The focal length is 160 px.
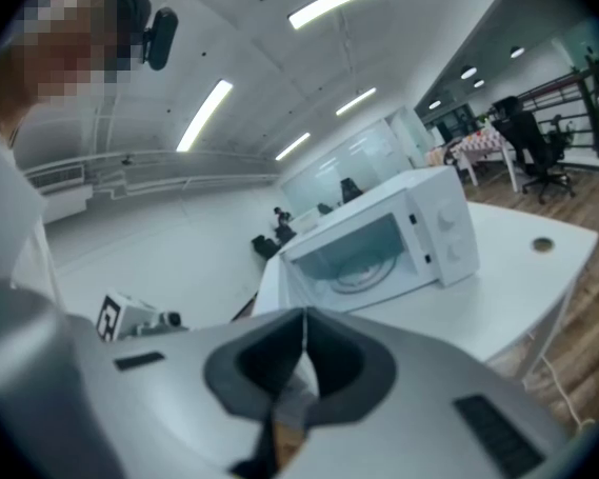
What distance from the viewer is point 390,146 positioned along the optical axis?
13.483 feet

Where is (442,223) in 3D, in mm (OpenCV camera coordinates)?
(269, -27, 235)

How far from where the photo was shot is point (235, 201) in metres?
4.058

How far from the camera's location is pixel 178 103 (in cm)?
170.1

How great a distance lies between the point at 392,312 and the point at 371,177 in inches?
208.05

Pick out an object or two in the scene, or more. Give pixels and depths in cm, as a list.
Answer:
- open microwave (384, 245): 51.5 cm

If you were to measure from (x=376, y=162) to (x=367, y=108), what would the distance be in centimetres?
180.6

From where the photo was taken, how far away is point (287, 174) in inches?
220.09

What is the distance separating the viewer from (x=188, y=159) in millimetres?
2962

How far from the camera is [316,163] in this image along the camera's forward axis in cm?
513.4

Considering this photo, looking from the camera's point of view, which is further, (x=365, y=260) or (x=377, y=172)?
(x=377, y=172)

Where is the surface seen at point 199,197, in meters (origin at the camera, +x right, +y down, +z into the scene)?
(-2.308, -0.945, 3.242)

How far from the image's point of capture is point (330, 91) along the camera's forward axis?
3.300m

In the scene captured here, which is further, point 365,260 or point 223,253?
point 223,253

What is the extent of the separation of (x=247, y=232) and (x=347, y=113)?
4871 millimetres

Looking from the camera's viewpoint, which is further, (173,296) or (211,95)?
(173,296)

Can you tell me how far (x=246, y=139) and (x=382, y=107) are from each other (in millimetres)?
4361

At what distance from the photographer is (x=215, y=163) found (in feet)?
11.698
